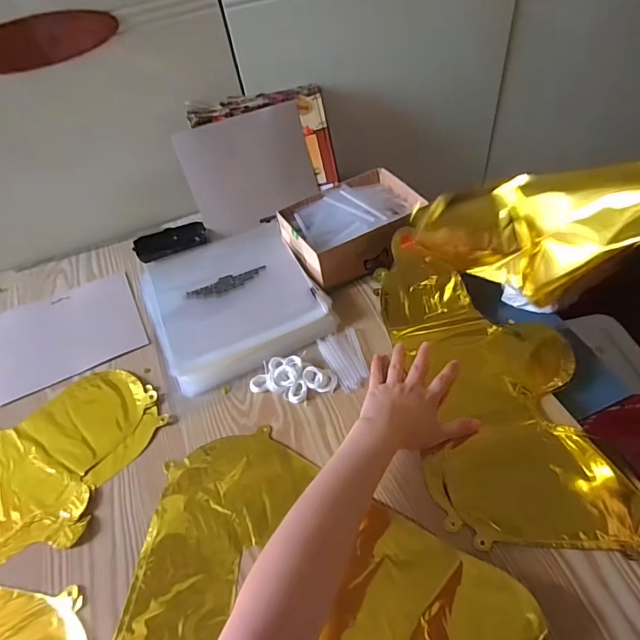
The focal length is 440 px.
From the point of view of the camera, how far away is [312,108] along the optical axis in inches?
28.27

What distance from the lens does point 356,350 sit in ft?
1.833

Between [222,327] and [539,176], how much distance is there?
0.413 m

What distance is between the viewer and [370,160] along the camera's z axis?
2.567 ft

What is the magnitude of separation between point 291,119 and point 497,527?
2.060ft

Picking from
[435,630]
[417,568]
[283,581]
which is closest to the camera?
[283,581]

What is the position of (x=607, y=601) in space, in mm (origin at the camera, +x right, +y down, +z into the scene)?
(248, 243, 348)

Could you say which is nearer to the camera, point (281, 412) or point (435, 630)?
point (435, 630)

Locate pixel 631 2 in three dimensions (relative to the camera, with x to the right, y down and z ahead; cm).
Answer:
(81.9, -82.2, 119.0)

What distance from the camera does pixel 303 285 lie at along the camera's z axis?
61.4 centimetres

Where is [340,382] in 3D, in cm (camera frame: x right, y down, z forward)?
(2.6, 7.8, 52.9)

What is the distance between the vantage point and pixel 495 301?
601mm

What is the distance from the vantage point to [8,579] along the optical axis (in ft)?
1.430

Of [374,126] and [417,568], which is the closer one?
[417,568]

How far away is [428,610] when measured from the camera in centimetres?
36.1

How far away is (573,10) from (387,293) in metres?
1.249

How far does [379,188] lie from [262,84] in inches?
9.39

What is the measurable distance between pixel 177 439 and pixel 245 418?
81mm

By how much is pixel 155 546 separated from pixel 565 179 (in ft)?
1.823

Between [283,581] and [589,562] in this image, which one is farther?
[589,562]

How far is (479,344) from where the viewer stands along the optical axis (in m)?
0.543

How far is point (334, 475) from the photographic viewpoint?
0.366m

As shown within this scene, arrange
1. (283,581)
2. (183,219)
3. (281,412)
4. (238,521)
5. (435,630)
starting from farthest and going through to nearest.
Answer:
(183,219) > (281,412) > (238,521) > (435,630) > (283,581)
